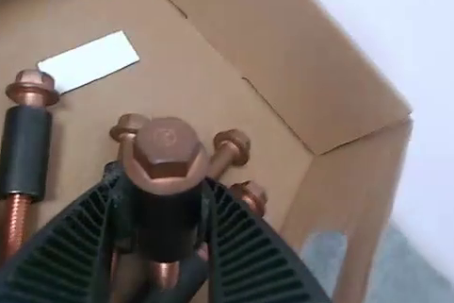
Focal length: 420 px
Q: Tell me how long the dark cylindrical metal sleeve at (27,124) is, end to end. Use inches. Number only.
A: 1.3
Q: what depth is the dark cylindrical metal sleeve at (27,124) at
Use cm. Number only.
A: 16.1
